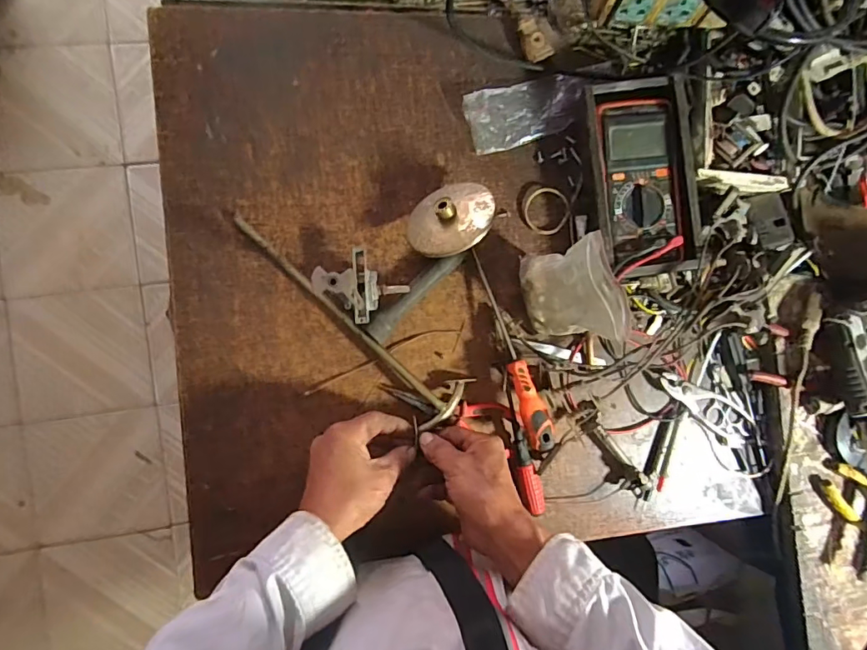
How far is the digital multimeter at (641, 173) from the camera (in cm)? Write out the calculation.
Edges: (626, 100), (643, 254)
Actual span ≈ 16.7 cm
Span in the image = √((643 - 626)² + (254 - 100)²) = 155 px
Focal length ≈ 500 px
Depth = focal length · actual span / span in the image = 500 · 16.7 / 155 = 53.9 cm
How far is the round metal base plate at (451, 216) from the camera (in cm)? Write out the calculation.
Edges: (407, 219), (494, 219)
Actual span ≈ 8.6 cm
Span in the image = 494 - 407 = 87 px
Depth = focal length · actual span / span in the image = 500 · 8.6 / 87 = 49.4 cm
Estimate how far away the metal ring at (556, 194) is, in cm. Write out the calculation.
Edges: (520, 211), (570, 211)
Actual span ≈ 5.6 cm
Span in the image = 570 - 520 = 50 px
Depth = focal length · actual span / span in the image = 500 · 5.6 / 50 = 56.0 cm
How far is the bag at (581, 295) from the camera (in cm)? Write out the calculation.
Edges: (599, 231), (599, 337)
Actual span ≈ 10.3 cm
Span in the image = 337 - 231 = 106 px
Depth = focal length · actual span / span in the image = 500 · 10.3 / 106 = 48.6 cm
